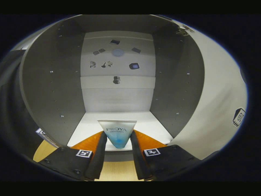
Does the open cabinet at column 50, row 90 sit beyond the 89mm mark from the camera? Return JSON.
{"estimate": true}
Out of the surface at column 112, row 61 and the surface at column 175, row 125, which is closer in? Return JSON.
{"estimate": "surface at column 175, row 125"}
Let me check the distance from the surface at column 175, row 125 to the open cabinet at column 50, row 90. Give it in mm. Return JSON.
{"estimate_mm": 408}
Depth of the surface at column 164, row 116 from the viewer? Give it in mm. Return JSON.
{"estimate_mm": 353}
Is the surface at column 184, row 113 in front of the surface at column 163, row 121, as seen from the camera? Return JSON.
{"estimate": true}
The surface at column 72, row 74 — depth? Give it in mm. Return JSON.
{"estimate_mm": 289}
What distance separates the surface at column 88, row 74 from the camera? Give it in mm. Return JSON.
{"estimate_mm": 378}
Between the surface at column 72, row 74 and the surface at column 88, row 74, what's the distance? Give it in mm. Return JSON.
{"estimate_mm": 94}
